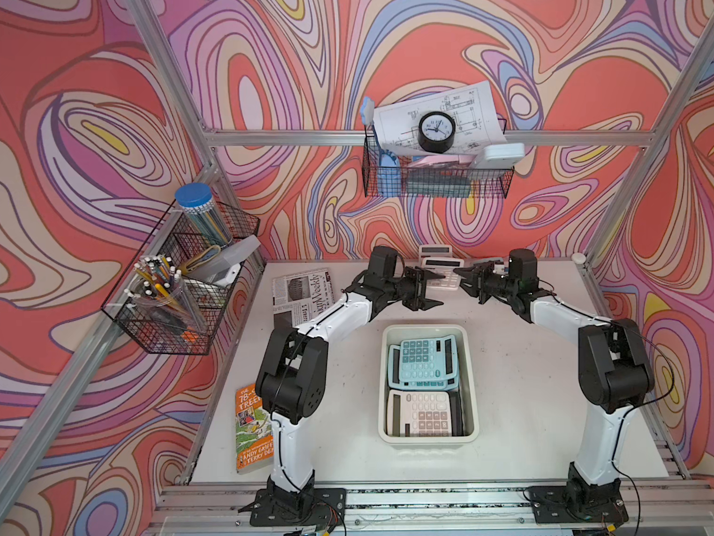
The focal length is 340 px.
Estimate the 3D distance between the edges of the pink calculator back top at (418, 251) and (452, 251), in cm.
12.2
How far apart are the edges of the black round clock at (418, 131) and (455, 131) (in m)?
0.086
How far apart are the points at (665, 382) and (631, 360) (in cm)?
49.9
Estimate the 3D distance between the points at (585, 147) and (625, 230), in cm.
29.6
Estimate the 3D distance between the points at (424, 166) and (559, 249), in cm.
70.0
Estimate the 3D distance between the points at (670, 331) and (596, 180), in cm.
47.7
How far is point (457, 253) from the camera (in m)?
1.250
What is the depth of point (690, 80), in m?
0.792
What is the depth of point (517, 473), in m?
0.800
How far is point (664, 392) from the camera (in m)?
0.908
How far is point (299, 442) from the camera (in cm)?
58.9
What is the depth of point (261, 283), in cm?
117.6
